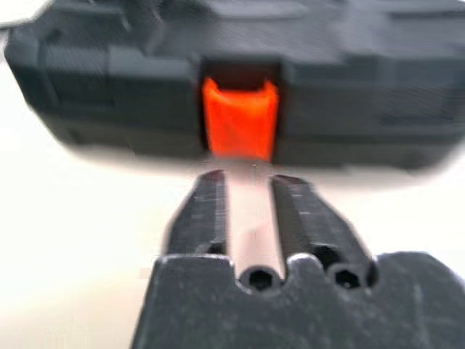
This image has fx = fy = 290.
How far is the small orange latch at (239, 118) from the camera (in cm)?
12.7
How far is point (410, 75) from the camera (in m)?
0.11
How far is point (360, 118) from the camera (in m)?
0.12
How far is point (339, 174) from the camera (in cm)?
14.6
